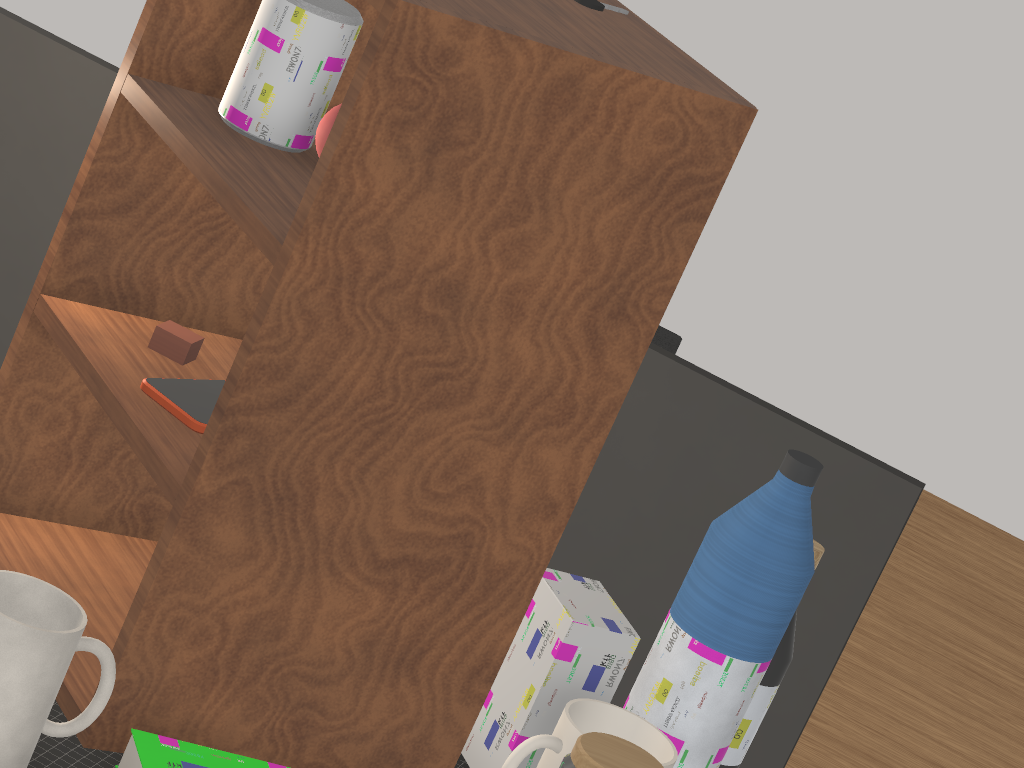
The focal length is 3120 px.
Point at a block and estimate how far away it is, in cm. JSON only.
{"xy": [176, 342], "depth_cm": 234.2}
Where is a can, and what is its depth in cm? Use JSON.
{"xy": [289, 71], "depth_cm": 226.0}
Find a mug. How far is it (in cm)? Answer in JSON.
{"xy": [41, 664], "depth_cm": 204.2}
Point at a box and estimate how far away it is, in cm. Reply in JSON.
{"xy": [552, 667], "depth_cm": 232.2}
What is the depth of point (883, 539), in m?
2.72
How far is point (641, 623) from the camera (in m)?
2.81
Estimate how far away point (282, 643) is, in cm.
219.5
